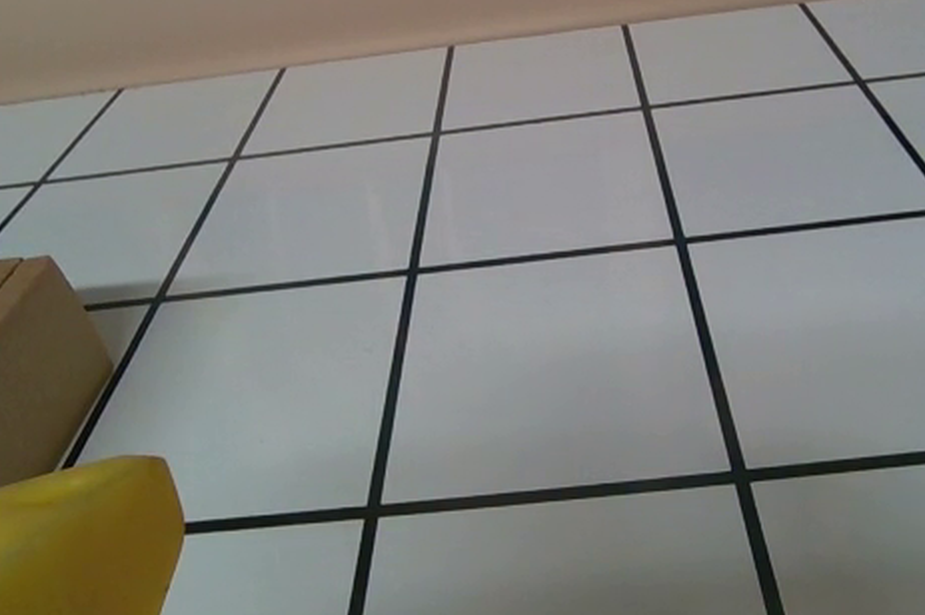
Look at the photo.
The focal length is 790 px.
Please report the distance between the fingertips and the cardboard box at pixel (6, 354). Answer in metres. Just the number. 0.21
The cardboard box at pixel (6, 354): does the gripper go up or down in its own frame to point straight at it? down
